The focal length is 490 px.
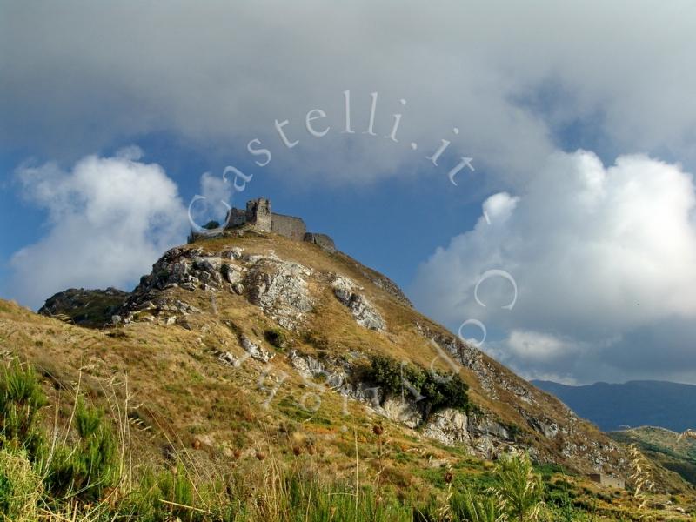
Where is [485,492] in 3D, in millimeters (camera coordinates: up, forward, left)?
(-2576, 5469, -1532)

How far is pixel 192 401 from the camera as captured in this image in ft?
96.8

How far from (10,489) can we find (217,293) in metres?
60.9

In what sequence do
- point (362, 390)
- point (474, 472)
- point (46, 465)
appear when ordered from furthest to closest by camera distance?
point (362, 390)
point (474, 472)
point (46, 465)

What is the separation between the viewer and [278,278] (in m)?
70.4

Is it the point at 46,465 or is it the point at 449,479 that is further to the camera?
the point at 46,465

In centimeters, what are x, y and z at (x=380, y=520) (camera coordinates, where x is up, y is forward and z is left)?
(-216, 409, -27)

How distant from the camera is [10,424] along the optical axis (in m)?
5.61

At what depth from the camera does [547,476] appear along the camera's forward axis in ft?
109

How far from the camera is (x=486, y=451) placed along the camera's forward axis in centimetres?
6144

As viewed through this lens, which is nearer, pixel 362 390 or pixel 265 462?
pixel 265 462

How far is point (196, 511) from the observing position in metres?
4.54

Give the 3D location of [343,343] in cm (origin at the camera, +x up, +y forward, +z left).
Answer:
(-1078, 6450, 63)

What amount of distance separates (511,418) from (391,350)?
831 inches

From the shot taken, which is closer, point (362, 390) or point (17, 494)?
point (17, 494)

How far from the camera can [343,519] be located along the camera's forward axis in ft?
12.9

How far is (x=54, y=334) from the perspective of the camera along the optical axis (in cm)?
3144

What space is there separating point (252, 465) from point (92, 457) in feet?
5.65

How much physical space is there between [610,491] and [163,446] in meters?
22.8

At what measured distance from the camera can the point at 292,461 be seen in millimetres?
4902

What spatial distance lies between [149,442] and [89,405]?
40.3 inches

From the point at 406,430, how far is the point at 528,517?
2128 inches

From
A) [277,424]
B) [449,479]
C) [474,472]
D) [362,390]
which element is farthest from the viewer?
[362,390]
